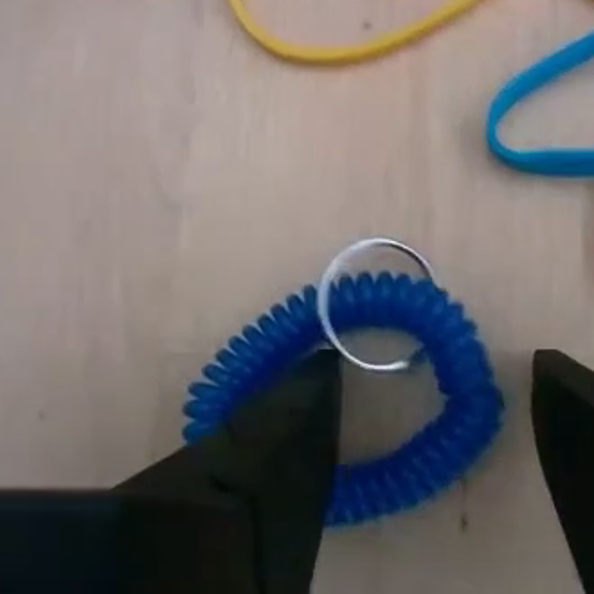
Prompt: gripper to the blue coil move?? left right up down fwd back
Response: Left 0.9 centimetres, down 1.4 centimetres, back 1.3 centimetres

